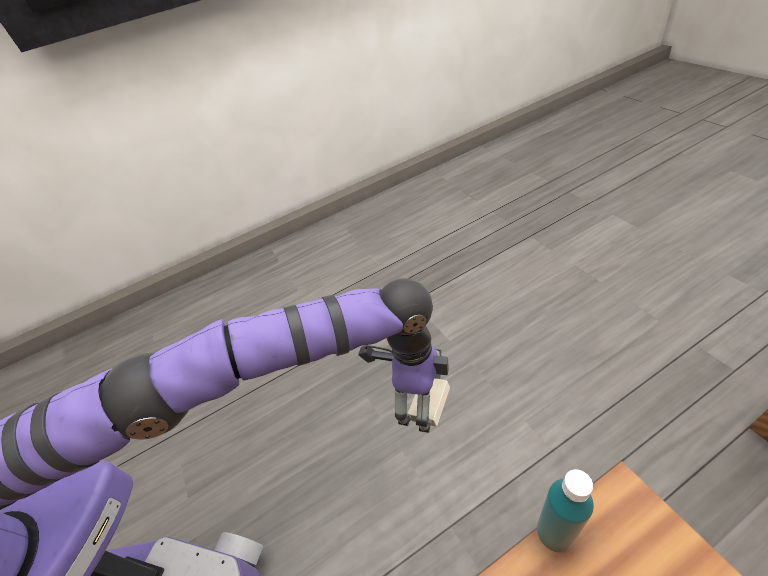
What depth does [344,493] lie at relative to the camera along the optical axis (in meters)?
1.490

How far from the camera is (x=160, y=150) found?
6.829 feet

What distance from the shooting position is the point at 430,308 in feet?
1.805

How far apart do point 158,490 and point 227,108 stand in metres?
1.759

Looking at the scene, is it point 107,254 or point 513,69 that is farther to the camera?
point 513,69

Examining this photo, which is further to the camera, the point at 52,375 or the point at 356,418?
the point at 52,375

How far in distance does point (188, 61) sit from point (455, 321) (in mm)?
1713

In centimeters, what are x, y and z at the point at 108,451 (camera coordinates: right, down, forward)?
(-31.1, 18.5, 47.5)

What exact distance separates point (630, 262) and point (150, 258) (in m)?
2.520

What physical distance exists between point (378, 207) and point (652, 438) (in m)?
1.866

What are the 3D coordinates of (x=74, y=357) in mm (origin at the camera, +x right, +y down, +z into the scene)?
(-1596, 358, 2171)

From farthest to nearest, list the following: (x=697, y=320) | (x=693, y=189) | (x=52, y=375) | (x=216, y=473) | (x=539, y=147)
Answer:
(x=539, y=147), (x=693, y=189), (x=52, y=375), (x=697, y=320), (x=216, y=473)

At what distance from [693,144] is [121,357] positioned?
3507 millimetres

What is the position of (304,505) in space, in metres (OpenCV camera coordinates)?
(-0.280, 0.766, 1.483)

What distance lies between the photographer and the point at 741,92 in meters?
2.953

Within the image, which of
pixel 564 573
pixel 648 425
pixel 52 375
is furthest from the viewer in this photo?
pixel 52 375

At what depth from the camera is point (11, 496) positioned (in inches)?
18.19

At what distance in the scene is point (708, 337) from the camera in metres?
1.688

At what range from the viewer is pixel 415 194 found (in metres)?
2.711

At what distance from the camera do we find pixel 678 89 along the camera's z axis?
3.123 meters

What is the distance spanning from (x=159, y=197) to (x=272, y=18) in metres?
1.053

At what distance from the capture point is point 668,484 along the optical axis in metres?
1.352

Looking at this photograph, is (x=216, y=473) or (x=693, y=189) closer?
(x=216, y=473)
